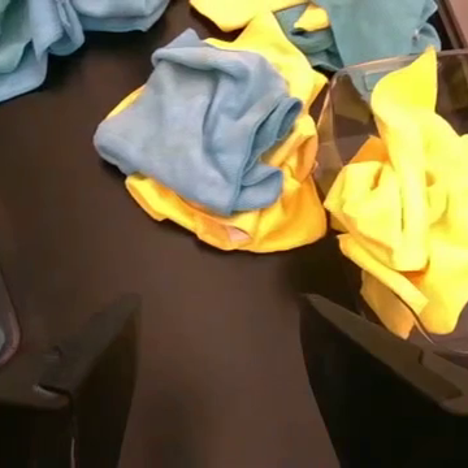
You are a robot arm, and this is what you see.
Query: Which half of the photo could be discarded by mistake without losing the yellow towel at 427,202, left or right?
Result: left
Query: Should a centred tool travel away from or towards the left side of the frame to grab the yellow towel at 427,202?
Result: away from
